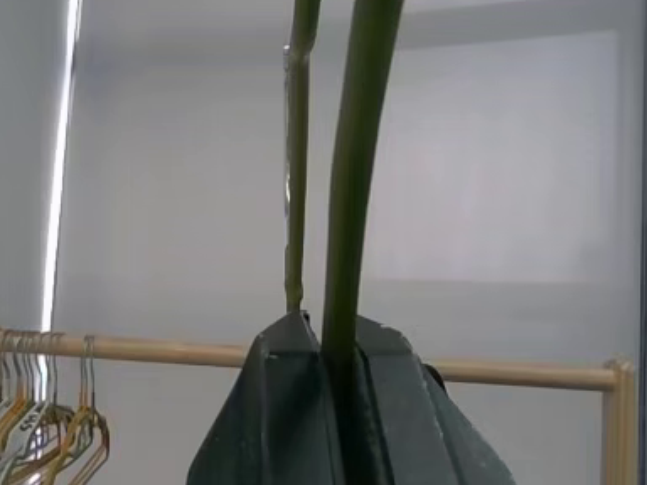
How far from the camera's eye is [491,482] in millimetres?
67

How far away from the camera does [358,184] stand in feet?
0.237

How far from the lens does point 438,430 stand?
0.069 metres

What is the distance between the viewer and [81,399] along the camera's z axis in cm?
77.0

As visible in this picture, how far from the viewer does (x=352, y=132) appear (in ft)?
0.225

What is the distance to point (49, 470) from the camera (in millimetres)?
715

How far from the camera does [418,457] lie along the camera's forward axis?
0.215 ft

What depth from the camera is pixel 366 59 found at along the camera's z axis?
64 millimetres

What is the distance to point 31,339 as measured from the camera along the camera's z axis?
766mm
